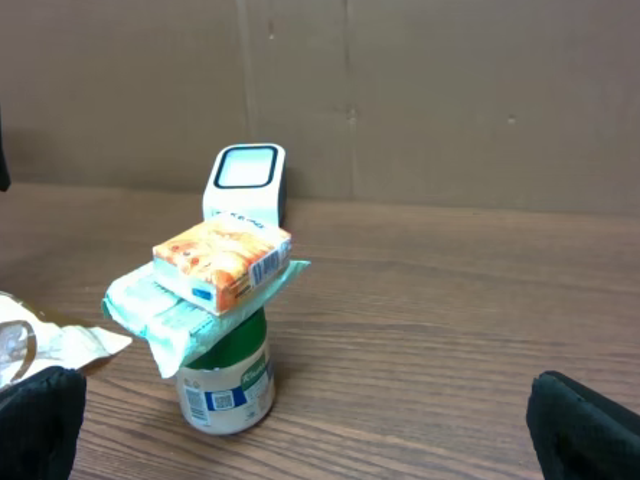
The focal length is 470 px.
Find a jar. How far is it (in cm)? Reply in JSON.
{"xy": [227, 379], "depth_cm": 29.0}
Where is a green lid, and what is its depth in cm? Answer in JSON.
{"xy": [242, 340], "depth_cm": 28.9}
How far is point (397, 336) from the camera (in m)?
0.391
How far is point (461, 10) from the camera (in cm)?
51.6
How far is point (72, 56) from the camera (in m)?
0.719
